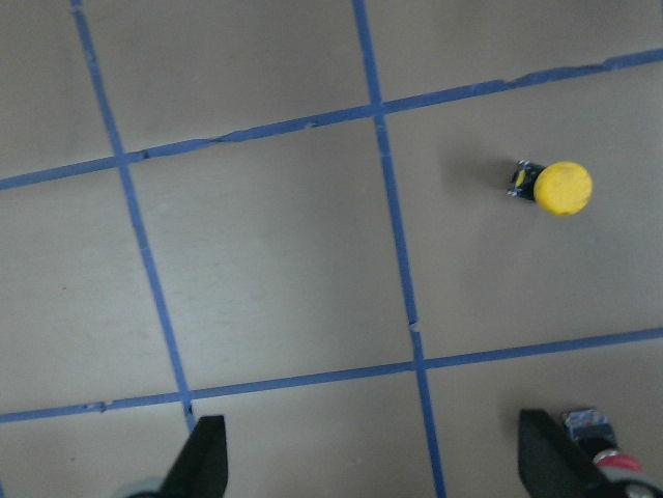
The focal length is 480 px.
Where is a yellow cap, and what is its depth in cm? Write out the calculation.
Location: (563, 187)
Edges: (535, 188), (592, 188)
Span in pixels = 592 - 535 = 57 px
True span ≈ 3.8 cm
Depth = focal length × true span / span in pixels = 480 × 3.8 / 57 = 32.0 cm
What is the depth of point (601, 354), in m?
0.440
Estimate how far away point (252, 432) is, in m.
0.492
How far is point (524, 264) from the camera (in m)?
0.429
